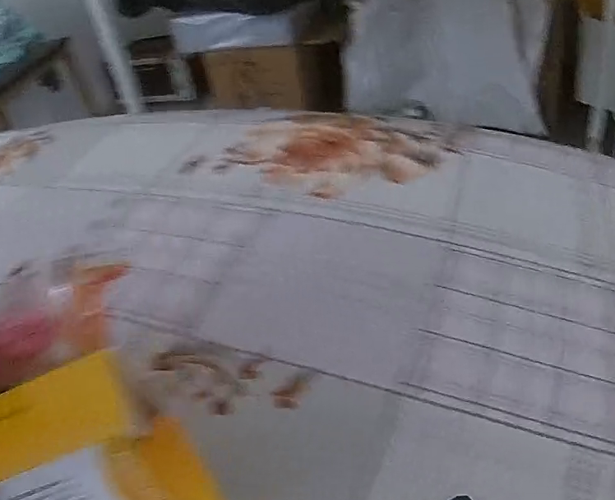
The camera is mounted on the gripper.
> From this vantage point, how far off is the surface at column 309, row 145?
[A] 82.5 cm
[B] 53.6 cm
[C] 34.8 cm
C
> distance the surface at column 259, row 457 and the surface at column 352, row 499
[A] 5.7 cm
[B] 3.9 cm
B
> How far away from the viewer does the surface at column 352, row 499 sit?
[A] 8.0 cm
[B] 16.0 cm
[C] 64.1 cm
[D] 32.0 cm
B
